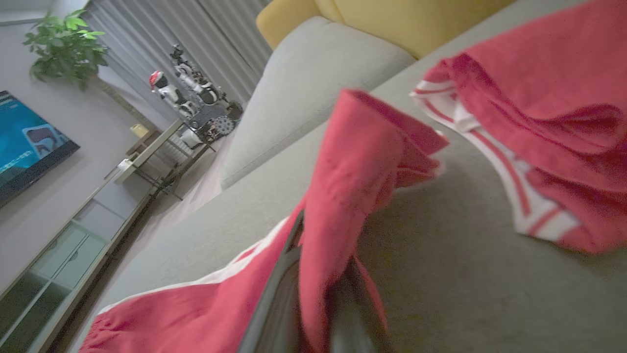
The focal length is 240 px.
- From the camera, how far is the spot at pixel x=568, y=241?
[1] 9.6 cm [2] 5.6 cm [3] 28.1 cm [4] 16.4 cm
- 1
- I'm trying to figure out if the spot at pixel x=96, y=36 or the spot at pixel x=391, y=272 is closer to the camera. Which?
[1] the spot at pixel x=391, y=272 [2] the spot at pixel x=96, y=36
- 1
- Distance of the spot at pixel x=169, y=76 from the lens?
[1] 618.1 cm [2] 325.9 cm
- 2
- If you stretched a string from the spot at pixel x=298, y=31 straight to the spot at pixel x=391, y=272, how long would it be?
[1] 228.3 cm [2] 104.5 cm [3] 154.5 cm [4] 337.5 cm
- 1
- depth from camera for the spot at pixel x=558, y=103
[1] 19.4 cm [2] 6.5 cm [3] 11.2 cm
- 3
